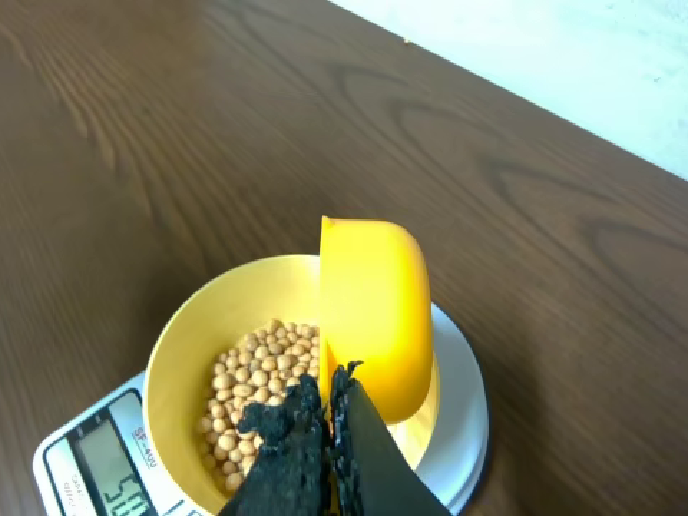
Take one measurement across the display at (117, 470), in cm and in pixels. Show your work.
Physical size ~ 2.0 cm
Edges: (93, 481), (131, 464)
Apparent size = sqrt((131 - 93)**2 + (481 - 464)**2) = 42 px
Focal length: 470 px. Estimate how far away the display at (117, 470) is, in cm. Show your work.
Distance from the camera = focal length * physical size / apparent size = 470 * 2.0 / 42 = 22.4 cm
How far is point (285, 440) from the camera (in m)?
0.075
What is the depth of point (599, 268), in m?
0.321
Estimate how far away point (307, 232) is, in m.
0.350
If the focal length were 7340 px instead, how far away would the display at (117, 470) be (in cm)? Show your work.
Distance from the camera = focal length * physical size / apparent size = 7340 * 2.0 / 42 = 349.5 cm
